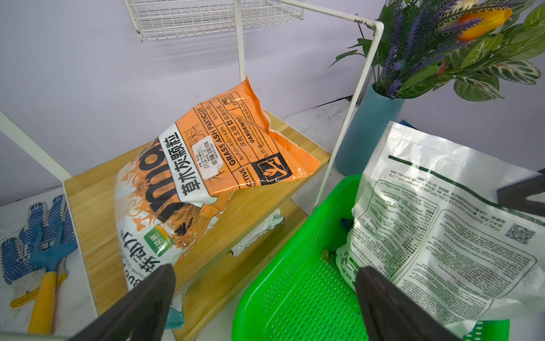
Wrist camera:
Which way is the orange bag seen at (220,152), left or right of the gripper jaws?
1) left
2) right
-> 1
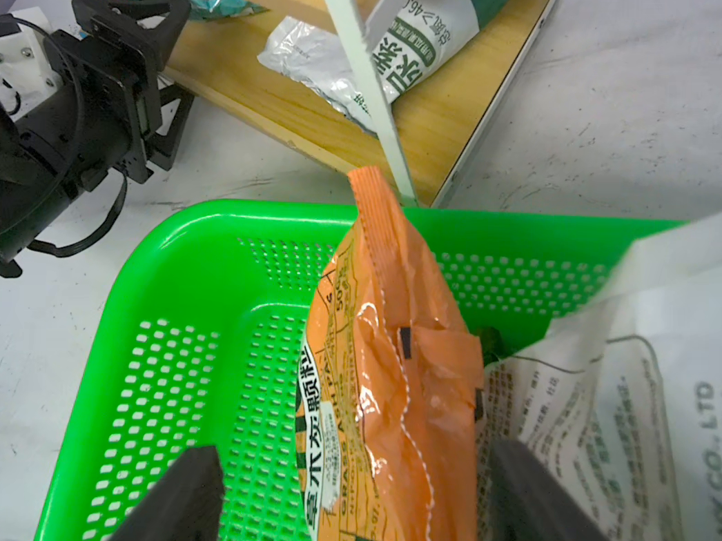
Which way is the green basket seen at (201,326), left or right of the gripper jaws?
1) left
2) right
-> 1
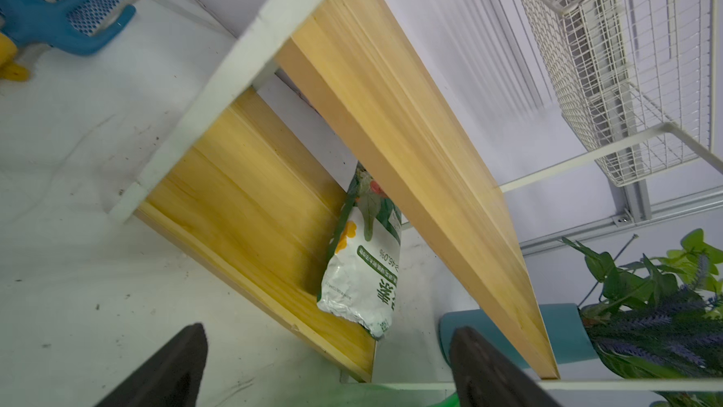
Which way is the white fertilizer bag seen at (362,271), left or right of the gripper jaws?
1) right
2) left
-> 1
